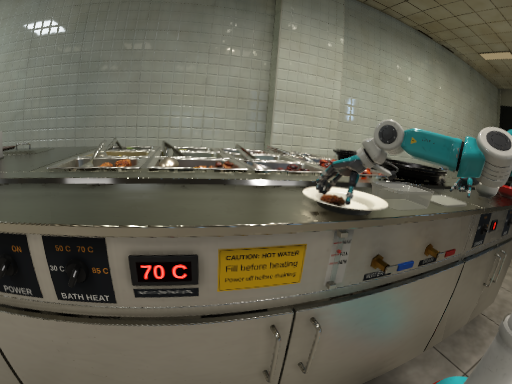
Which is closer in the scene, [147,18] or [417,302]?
[417,302]

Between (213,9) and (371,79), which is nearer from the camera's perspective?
(213,9)

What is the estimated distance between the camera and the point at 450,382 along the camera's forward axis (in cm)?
58.6

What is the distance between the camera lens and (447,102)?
3.134 meters

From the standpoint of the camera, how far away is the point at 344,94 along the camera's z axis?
260.0 centimetres

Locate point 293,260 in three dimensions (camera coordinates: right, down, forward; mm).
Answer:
(72, 132, 490)

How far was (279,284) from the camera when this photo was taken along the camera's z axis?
49.5 cm

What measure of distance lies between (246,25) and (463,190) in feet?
7.436

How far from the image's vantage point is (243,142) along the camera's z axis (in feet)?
7.938

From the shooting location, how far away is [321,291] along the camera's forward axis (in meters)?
0.536

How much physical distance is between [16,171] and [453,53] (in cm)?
509.1

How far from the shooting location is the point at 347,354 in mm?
615

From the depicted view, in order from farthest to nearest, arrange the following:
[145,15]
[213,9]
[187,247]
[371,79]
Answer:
[371,79] → [213,9] → [145,15] → [187,247]

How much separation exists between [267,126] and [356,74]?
124.7cm

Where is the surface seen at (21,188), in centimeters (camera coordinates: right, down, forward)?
(-57.4, -0.9, 46.1)

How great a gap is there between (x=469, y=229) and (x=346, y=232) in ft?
2.011

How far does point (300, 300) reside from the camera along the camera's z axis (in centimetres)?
52.4

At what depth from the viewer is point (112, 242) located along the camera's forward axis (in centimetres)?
38.1

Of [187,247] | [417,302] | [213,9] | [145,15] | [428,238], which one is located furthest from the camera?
[213,9]

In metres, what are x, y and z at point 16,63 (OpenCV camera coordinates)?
(-2.291, -1.229, 1.536)

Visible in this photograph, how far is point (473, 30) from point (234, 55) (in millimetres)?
3076

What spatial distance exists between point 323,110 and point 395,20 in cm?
185.2

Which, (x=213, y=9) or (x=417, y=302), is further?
(x=213, y=9)
